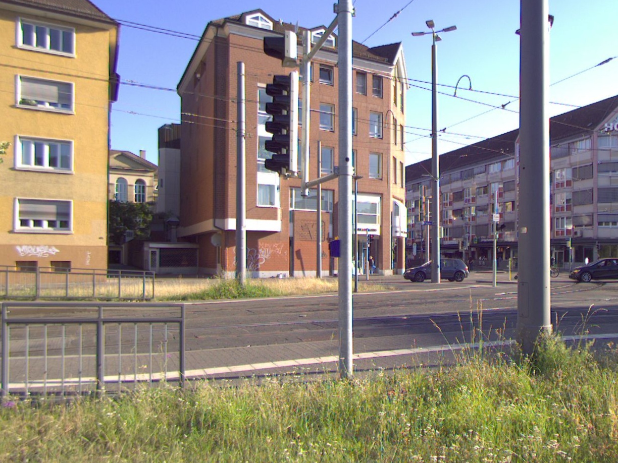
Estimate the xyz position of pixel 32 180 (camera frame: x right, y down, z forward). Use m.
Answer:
(-15.39, -2.74, 30.39)

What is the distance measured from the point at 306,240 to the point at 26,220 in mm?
17435

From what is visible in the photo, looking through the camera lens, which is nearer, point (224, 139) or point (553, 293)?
point (553, 293)

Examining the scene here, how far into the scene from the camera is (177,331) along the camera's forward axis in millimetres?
9349

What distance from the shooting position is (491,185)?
7406 cm

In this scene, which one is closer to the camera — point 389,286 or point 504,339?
point 504,339

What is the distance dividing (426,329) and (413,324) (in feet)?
3.16

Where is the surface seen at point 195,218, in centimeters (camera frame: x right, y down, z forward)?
(-880, -93, 4063)

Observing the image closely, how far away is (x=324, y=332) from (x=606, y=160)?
194ft

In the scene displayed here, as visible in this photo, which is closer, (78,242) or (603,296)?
(603,296)

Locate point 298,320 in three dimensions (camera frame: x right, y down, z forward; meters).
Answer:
(-0.21, 1.79, 10.53)

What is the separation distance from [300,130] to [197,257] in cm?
3809

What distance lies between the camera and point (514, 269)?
5.78m

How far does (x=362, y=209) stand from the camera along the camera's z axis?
39.4 m

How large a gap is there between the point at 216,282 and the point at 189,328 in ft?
28.9

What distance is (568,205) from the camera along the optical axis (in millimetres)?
59908

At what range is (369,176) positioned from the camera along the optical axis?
40375mm

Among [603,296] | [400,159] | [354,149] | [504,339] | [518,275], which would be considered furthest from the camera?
[400,159]

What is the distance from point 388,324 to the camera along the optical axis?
32.4 ft

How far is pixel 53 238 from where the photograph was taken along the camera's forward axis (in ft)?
101

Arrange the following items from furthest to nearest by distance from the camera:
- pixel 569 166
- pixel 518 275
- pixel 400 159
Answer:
pixel 569 166 > pixel 400 159 > pixel 518 275

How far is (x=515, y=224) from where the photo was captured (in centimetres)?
572

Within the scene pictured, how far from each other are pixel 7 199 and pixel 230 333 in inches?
1016
